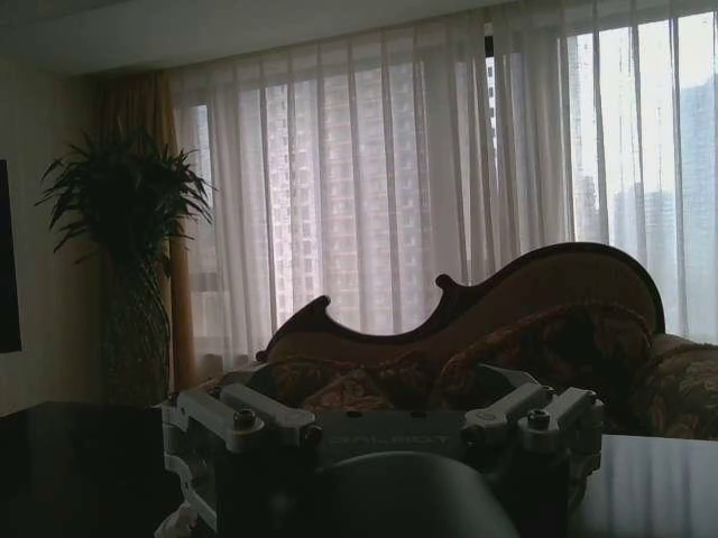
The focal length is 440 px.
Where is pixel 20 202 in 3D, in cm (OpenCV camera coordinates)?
(-183.7, -38.2, 239.2)

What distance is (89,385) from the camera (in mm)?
2788

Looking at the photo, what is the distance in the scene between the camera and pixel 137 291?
7.060 feet

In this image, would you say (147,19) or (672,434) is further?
(147,19)

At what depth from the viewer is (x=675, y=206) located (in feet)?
7.035

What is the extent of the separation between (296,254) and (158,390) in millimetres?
1062

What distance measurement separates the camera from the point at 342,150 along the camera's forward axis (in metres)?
2.572

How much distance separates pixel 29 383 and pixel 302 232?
5.715 feet

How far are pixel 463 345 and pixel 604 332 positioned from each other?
1.647 feet

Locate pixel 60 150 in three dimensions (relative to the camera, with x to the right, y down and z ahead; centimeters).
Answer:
(-177.6, -73.1, 262.3)

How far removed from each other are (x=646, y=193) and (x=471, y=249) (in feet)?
2.933

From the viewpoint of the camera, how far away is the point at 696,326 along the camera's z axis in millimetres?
2127

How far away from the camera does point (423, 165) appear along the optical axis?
245.1 cm

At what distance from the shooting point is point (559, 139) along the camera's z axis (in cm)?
228.6

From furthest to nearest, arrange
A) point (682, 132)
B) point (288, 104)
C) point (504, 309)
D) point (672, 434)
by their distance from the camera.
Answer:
point (288, 104)
point (682, 132)
point (504, 309)
point (672, 434)

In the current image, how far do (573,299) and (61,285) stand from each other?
276.3cm

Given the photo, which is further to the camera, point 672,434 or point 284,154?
point 284,154

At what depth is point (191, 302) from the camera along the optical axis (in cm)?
284.7

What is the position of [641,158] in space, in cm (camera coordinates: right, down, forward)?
(143.8, -56.8, 218.3)

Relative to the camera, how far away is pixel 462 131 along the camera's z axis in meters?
2.398

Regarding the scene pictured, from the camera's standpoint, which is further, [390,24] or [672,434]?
[390,24]

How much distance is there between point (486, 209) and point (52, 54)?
249.1 cm

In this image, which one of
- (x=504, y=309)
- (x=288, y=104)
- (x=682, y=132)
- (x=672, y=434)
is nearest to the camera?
(x=672, y=434)
